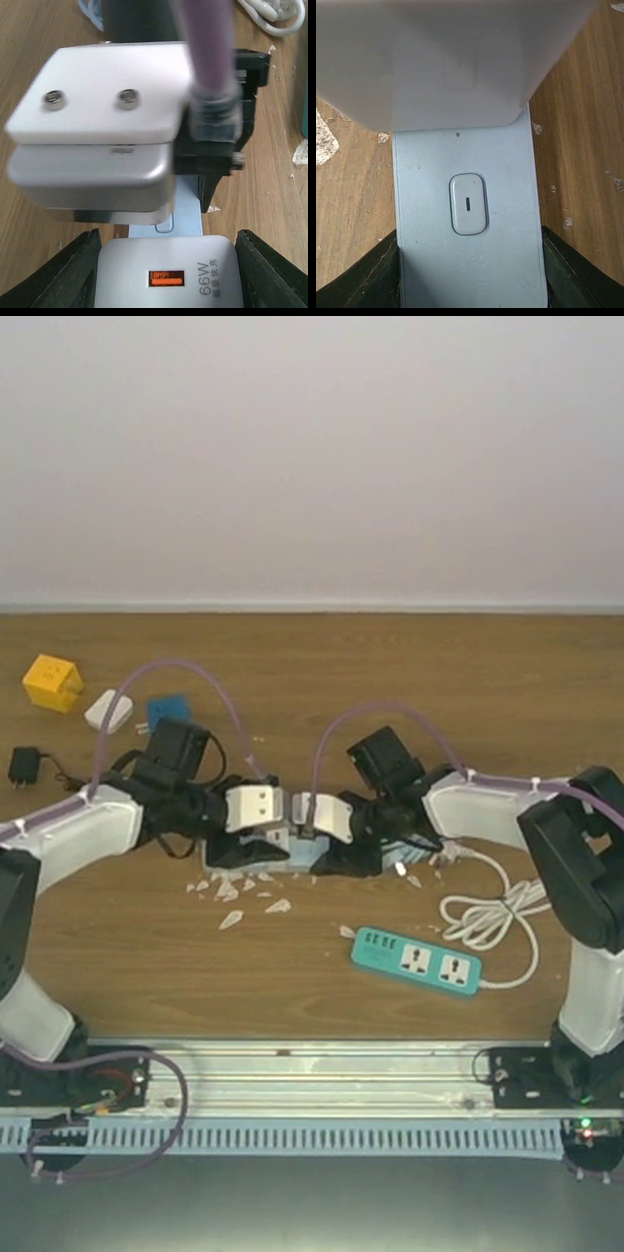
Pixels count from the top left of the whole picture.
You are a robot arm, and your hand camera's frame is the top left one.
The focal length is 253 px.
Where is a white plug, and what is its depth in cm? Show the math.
Position in the image: (170, 282)
Edges: (97, 271), (238, 271)
Apparent size = 238 - 97 = 141 px
True size ≈ 4.8 cm
Depth = focal length × true size / apparent size = 253 × 4.8 / 141 = 8.6 cm
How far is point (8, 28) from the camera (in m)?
0.30
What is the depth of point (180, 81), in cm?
6.8
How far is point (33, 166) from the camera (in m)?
0.06
